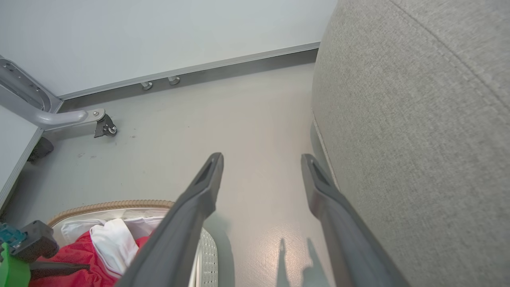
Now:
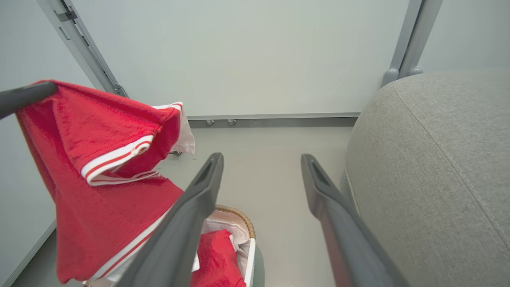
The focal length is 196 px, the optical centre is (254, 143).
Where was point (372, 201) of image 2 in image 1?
[348, 161]
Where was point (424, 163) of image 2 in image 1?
[434, 95]
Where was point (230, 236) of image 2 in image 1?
hidden
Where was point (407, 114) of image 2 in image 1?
[394, 14]
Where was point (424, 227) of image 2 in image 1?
[440, 213]
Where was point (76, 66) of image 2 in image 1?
out of view
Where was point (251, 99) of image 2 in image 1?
[186, 45]
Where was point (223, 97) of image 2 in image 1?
[148, 49]
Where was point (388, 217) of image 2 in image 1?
[373, 187]
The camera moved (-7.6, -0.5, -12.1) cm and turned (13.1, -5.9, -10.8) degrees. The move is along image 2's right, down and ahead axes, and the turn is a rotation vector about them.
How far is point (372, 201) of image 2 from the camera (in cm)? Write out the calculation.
Match in image 1: (348, 161)
Lens distortion: small
Corrected for the turn = (348, 161) rotated by (-13.1, 5.9, 10.8) degrees = (371, 232)
Parallax in y = 232 - 201 = 31 px
Pixels from centre = 232 - 143 = 89 px
Depth = (focal length × move down - pixels from centre × move ahead) / parallax = (196 × (-0.5) - 89 × (-12.1)) / 31 = (-98 - (-1076.9)) / 31 = 978.9 / 31 = 31.6 cm
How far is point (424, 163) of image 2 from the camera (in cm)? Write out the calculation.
Match in image 1: (434, 95)
Lens distortion: too large to triangulate
Estimated depth ≈ 23.4 cm
